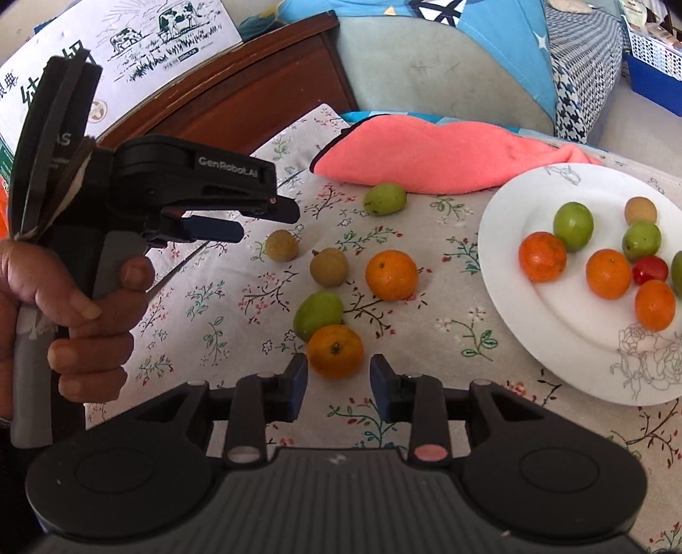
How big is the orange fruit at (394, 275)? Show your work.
True size: about 3.3 cm
Opposite edges: (365, 275), (418, 275)
Size in the image = 418 - 365 = 53 px
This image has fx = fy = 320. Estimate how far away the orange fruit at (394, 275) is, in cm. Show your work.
Depth = focal length * true size / size in the image = 320 * 3.3 / 53 = 19.9 cm
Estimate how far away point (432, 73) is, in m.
0.332
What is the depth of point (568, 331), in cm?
14.0
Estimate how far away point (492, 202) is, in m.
0.208
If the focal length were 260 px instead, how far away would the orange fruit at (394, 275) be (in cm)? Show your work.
Depth = focal length * true size / size in the image = 260 * 3.3 / 53 = 16.2 cm
